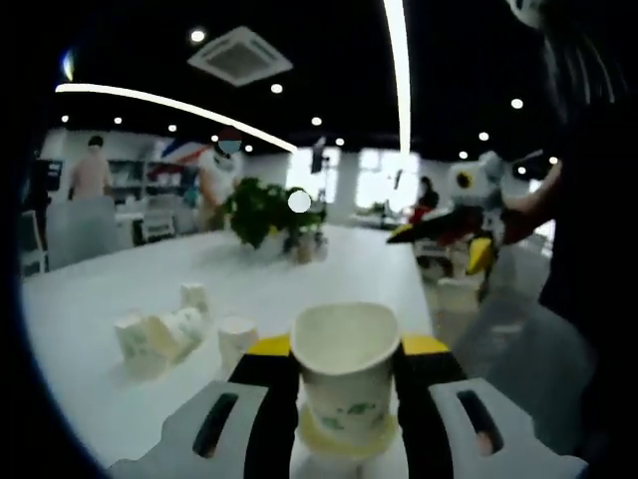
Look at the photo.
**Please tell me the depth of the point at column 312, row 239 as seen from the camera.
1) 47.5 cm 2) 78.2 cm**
2

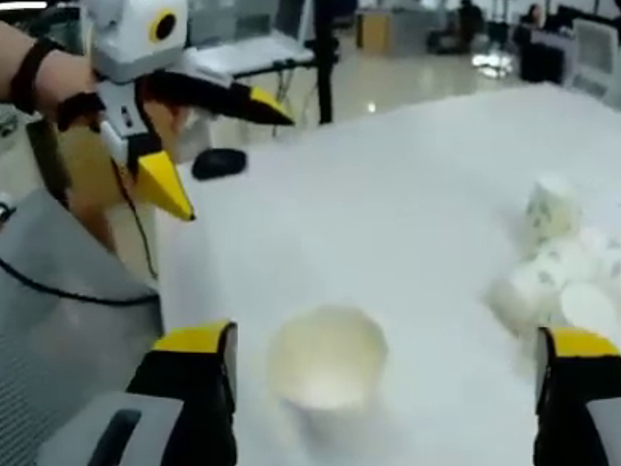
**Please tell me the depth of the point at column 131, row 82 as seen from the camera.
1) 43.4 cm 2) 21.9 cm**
2

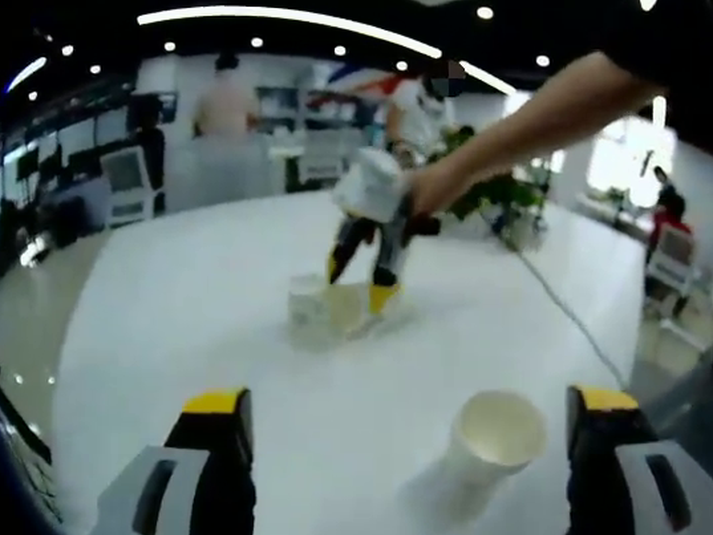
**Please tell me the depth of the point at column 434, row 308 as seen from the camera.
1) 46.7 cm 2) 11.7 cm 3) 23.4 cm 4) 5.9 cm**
1

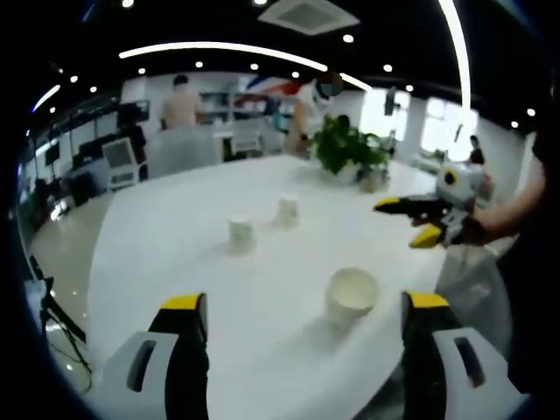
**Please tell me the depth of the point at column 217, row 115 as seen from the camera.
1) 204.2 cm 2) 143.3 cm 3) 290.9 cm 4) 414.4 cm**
4

